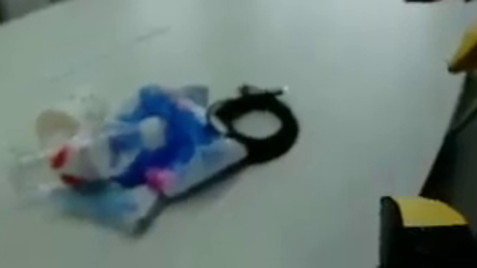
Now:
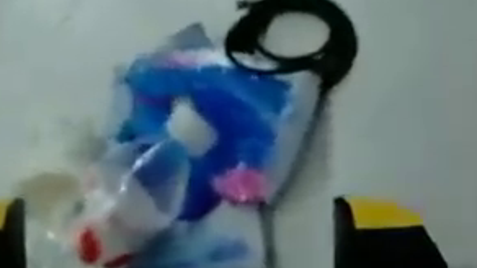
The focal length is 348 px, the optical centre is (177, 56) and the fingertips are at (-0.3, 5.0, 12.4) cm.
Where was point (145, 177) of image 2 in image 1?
[112, 142]
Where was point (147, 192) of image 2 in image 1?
[110, 151]
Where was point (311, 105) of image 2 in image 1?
[229, 161]
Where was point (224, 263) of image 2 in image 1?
[121, 211]
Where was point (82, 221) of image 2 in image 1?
[65, 143]
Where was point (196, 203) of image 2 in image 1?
[131, 175]
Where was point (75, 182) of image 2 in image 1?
[78, 126]
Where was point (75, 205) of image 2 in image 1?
[69, 134]
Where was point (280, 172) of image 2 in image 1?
[183, 184]
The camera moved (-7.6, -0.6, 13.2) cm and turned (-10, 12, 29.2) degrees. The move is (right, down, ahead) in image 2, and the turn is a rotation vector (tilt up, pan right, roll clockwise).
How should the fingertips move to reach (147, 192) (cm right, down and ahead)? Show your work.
In image 1: (110, 151)
Lens distortion: small
Corrected for the turn = (110, 151) rotated by (10, -12, -29.2) degrees = (79, 132)
Parallax in x = 79 − 147 = -68 px
Pixels from centre = 79 − 177 = -98 px
Depth = (focal length × move right − pixels from centre × move ahead) ÷ parallax = (348 × (-7.6) − (-98) × 13.2) ÷ (-68) = (-2644.8 − (-1293.6)) ÷ (-68) = -1351.2 ÷ (-68) = 19.9 cm
Right of the camera ≈ -1.8 cm
Down from the camera ≈ 8.2 cm
Offset = (right, down, depth) − fingertips = (-1.8, 8.2, 19.9) − (-0.3, 5.0, 12.4) = (-1.5, 3.2, 7.5) cm
Would closing now pinch that exact spot? no
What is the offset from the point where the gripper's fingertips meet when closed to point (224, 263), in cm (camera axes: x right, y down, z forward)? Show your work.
In image 1: (121, 211)
Lens distortion: noticeable, but triangulation still works here
Corrected for the turn = (121, 211) rotated by (10, -12, -29.2) degrees = (119, 174)
Parallax in x = 119 − 224 = -105 px
Pixels from centre = 119 − 177 = -58 px
Depth = (focal length × move right − pixels from centre × move ahead) ÷ parallax = (348 × (-7.6) − (-58) × 13.2) ÷ (-105) = (-2644.8 − (-765.6)) ÷ (-105) = -1879.2 ÷ (-105) = 17.9 cm
Right of the camera ≈ 2.8 cm
Down from the camera ≈ 12.3 cm
Offset = (right, down, depth) − fingertips = (2.8, 12.3, 17.9) − (-0.3, 5.0, 12.4) = (3.1, 7.3, 5.5) cm
Would closing now pinch that exact spot? no
